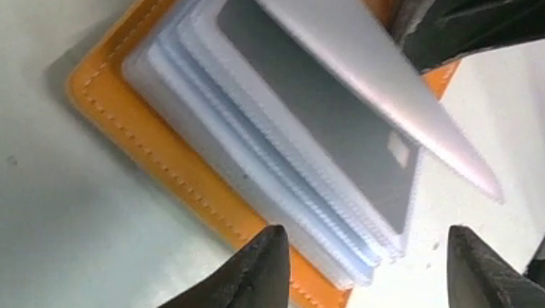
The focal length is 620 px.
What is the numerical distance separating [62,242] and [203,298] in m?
0.058

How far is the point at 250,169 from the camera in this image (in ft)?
0.523

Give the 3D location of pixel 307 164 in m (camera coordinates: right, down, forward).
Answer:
(0.009, 0.003, 0.160)

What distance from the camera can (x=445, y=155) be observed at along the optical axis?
0.548 ft

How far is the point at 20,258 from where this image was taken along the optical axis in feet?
0.460

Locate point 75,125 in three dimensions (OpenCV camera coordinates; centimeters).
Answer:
(-4.4, -0.6, 15.0)

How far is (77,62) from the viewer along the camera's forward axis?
150 mm

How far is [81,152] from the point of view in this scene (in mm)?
150

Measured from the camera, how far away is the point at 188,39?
0.144 metres

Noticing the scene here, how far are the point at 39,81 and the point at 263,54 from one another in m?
0.049

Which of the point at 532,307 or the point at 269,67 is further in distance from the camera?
the point at 269,67

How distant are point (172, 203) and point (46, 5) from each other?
0.178 ft

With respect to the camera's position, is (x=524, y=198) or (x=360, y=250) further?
(x=524, y=198)

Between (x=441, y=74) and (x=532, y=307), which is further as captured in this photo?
(x=441, y=74)

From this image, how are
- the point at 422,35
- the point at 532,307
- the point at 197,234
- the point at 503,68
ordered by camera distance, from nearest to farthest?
the point at 532,307 → the point at 197,234 → the point at 422,35 → the point at 503,68

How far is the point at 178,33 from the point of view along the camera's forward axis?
146 mm

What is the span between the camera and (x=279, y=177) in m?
0.163

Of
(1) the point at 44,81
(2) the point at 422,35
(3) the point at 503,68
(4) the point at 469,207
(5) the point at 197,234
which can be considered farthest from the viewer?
(3) the point at 503,68

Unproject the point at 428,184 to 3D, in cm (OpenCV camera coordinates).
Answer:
(6.1, 1.2, 23.7)

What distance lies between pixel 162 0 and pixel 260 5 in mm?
27

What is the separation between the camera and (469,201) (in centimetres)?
25.7

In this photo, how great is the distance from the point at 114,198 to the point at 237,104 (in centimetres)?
3.7
